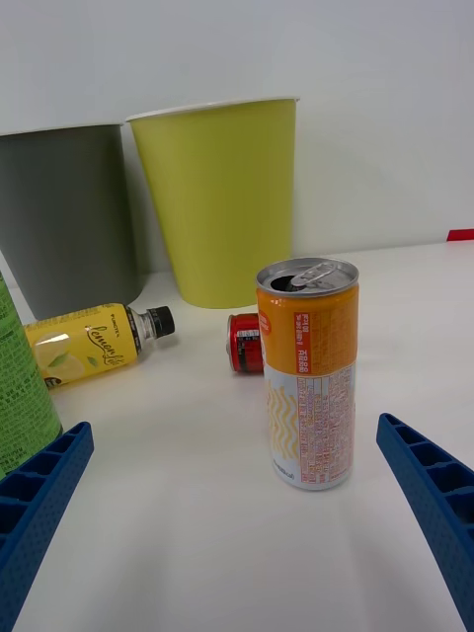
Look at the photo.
Question: Moving leftward in the image from the orange-and-white can located at 308,323, is the gripper heading toward or away from the yellow bottle located at 84,343?
1) toward
2) away from
Answer: 1

Question: Tap the green bottle located at 29,418 on its right side, camera view. Does the green bottle located at 29,418 end up farther or closer, relative to the orange-and-white can located at 308,323?
1) closer
2) farther
Answer: 2

Question: Is the claim 'the green bottle located at 29,418 is not on the left side of the photo' correct?
1) no
2) yes
Answer: 1

Question: In a copy of this image mirrored top-to-bottom, is the yellow bottle located at 84,343 to the right or left of the red can located at 244,350?
1) right
2) left
Answer: 2

Question: With two side-by-side cameras at this spot, which would have the smaller pixel offset between views: the orange-and-white can located at 308,323 or the yellow bottle located at 84,343?
1) the orange-and-white can
2) the yellow bottle
Answer: 2

